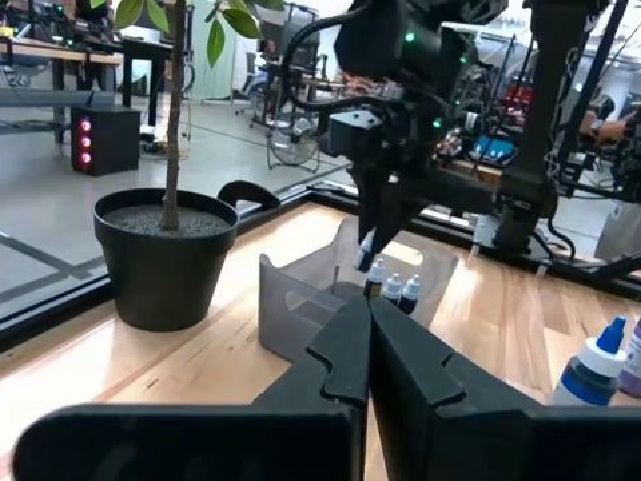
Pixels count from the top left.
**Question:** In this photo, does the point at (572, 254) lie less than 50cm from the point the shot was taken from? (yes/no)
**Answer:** no

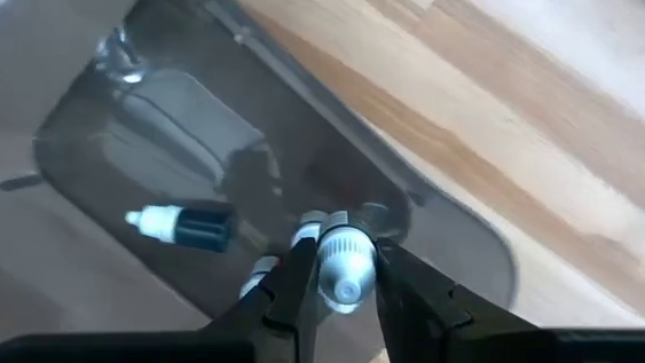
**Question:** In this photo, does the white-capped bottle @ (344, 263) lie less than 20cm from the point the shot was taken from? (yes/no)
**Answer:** yes

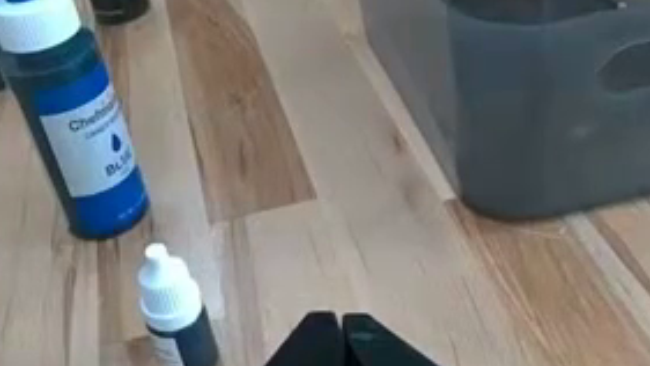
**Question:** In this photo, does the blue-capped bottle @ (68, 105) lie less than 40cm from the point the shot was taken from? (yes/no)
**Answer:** yes

